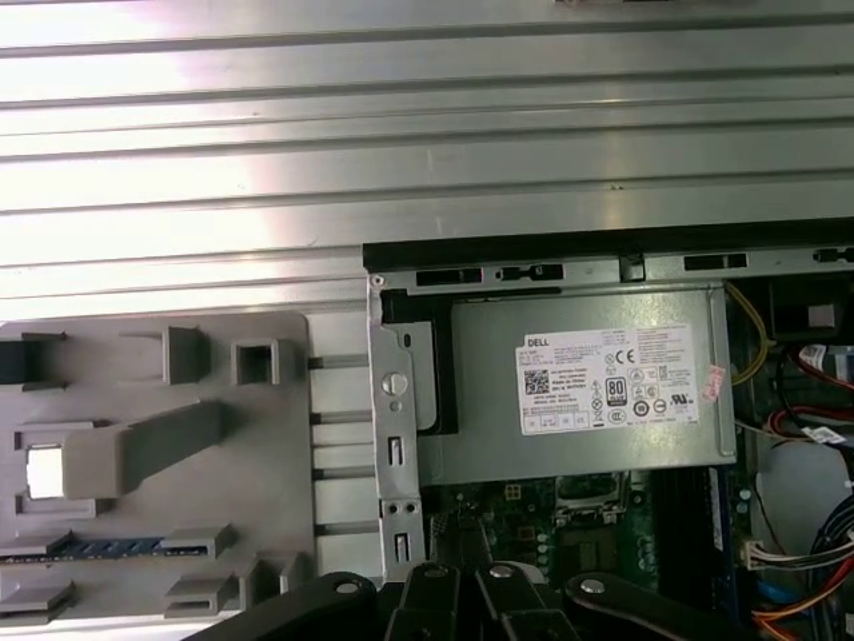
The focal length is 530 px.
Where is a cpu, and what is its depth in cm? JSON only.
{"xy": [43, 470], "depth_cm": 35.4}
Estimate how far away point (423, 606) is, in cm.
9.4
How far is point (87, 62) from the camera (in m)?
0.384
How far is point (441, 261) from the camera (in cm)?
21.5
